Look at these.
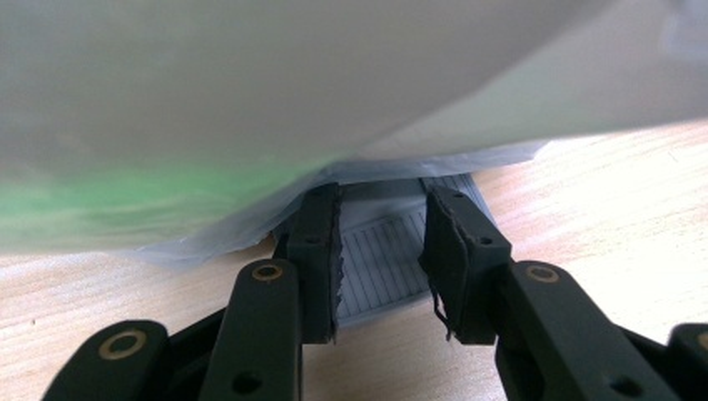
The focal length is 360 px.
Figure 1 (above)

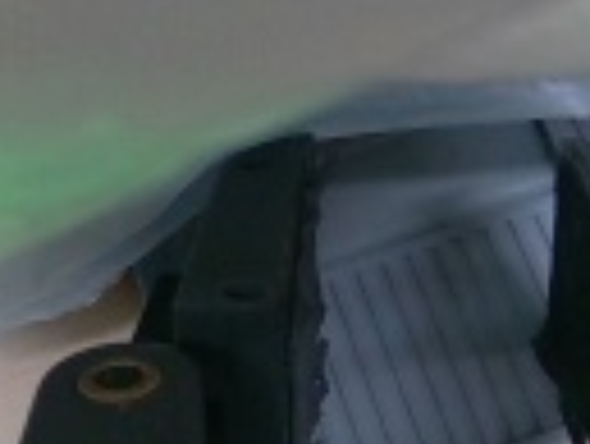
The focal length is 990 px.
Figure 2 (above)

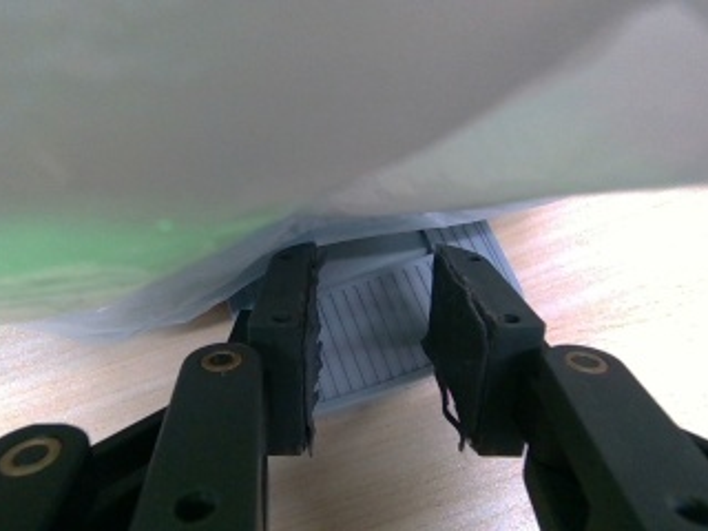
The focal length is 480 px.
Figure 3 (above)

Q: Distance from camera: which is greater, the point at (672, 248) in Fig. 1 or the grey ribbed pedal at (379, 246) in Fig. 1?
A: Between the point at (672, 248) in Fig. 1 and the grey ribbed pedal at (379, 246) in Fig. 1, the object deeper in the scene is the point at (672, 248) in Fig. 1.
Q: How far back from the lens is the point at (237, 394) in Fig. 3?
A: The depth at the point at (237, 394) in Fig. 3 is 2.5 inches.
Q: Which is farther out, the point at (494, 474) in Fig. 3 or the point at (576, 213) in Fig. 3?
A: Checking the point at (494, 474) in Fig. 3 against the point at (576, 213) in Fig. 3, the farther from the camera turns out to be the point at (576, 213) in Fig. 3.
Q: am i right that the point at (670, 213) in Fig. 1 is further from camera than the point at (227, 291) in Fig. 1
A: yes
